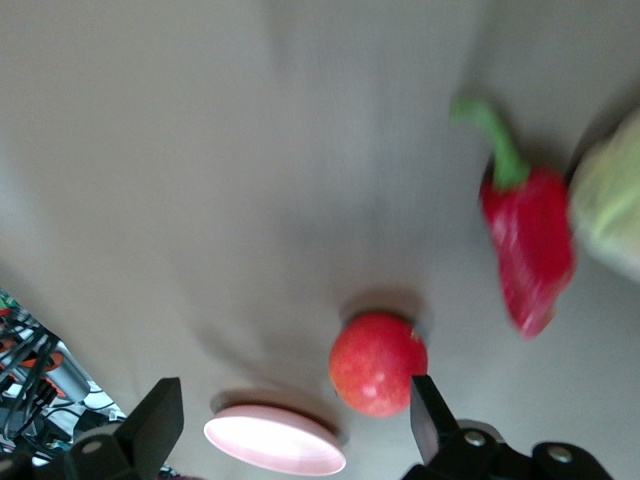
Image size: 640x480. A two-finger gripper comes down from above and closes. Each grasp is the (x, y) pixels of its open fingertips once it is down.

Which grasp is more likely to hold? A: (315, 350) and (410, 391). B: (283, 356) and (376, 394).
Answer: A

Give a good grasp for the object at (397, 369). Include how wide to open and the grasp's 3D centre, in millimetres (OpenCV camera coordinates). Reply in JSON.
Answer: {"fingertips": [[317, 355], [435, 372]], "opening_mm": 90, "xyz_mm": [41, 94, 298]}

